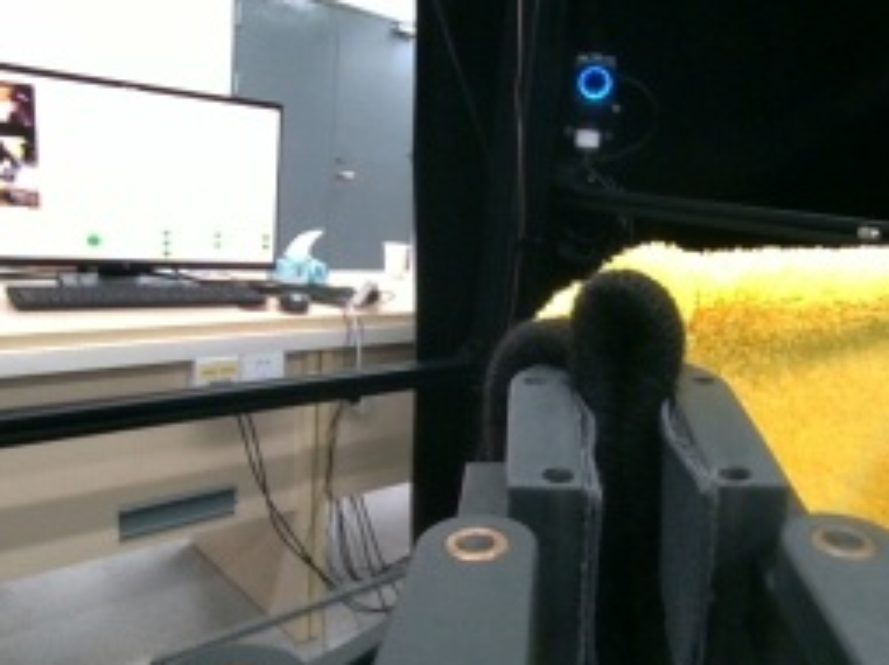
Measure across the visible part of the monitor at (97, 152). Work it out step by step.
Real size ≈ 36.4 cm
Endpoints: (88, 269), (104, 77)
Apparent size = √((104 − 88)² + (269 − 77)²) = 193 px
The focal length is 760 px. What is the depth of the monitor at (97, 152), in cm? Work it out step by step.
Depth = focal length × real size / apparent size = 760 × 36.4 / 193 = 143.3 cm
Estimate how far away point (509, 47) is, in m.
1.258
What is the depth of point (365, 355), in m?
1.587
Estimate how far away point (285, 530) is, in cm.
159.4
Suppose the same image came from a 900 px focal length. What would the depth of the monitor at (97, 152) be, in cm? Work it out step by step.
Depth = focal length × real size / apparent size = 900 × 36.4 / 193 = 169.7 cm
